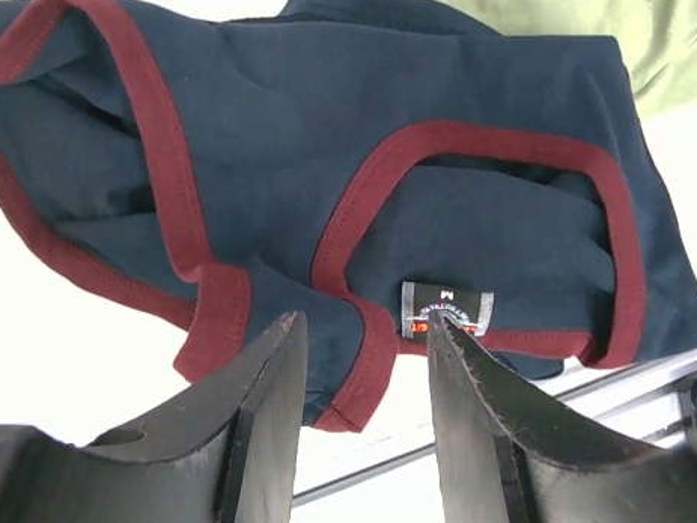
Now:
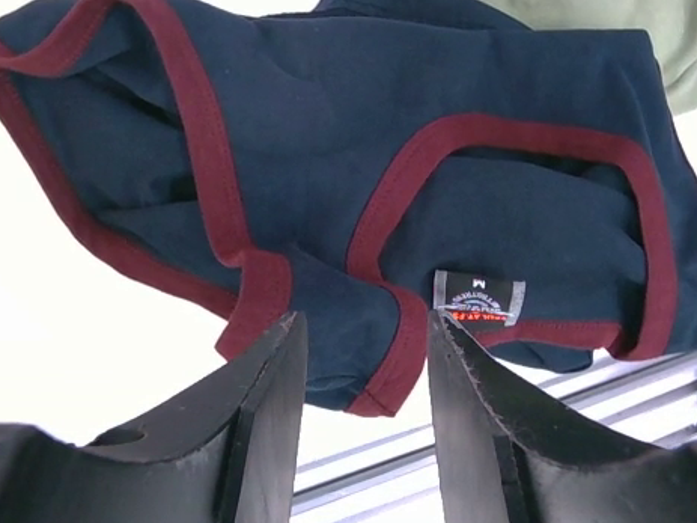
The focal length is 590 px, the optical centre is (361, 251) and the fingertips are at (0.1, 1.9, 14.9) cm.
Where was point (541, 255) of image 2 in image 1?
[509, 265]
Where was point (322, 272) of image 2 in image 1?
[284, 285]
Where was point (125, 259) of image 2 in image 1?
[83, 272]
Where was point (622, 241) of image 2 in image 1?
[591, 250]
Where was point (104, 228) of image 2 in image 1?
[61, 240]
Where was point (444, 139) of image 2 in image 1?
[412, 147]
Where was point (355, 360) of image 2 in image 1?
[320, 375]
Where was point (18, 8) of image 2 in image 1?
out of view
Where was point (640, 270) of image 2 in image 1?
[609, 278]
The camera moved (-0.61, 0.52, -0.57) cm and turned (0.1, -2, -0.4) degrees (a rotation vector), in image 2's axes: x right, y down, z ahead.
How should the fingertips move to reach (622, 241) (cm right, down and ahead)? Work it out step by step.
Same point in image 1: (591, 250)
Lens distortion: small, but there's too little parallax to triangulate reliably
Depth by eye: about 29.0 cm
Right of the camera = (x - centre x) * depth / focal length = (622 - 361) * 29.0 / 590 = 12.8 cm
Down from the camera = (y - centre y) * depth / focal length = (241 - 251) * 29.0 / 590 = -0.5 cm
Offset = (right, down, depth) - fingertips = (12.8, -0.5, 29.0) - (0.1, 1.9, 14.9) = (12.7, -2.4, 14.1) cm
Is that point where the fingertips would close? no
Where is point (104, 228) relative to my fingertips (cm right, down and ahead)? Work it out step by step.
Same point in image 1: (61, 240)
Lens distortion: small, but there's too little parallax to triangulate reliably
Depth by eye: about 28.0 cm
Right of the camera = (x - centre x) * depth / focal length = (104 - 361) * 28.0 / 590 = -12.2 cm
Down from the camera = (y - centre y) * depth / focal length = (228 - 251) * 28.0 / 590 = -1.1 cm
Offset = (right, down, depth) - fingertips = (-12.2, -1.1, 28.0) - (0.1, 1.9, 14.9) = (-12.3, -3.0, 13.1) cm
Is that point where the fingertips would close? no
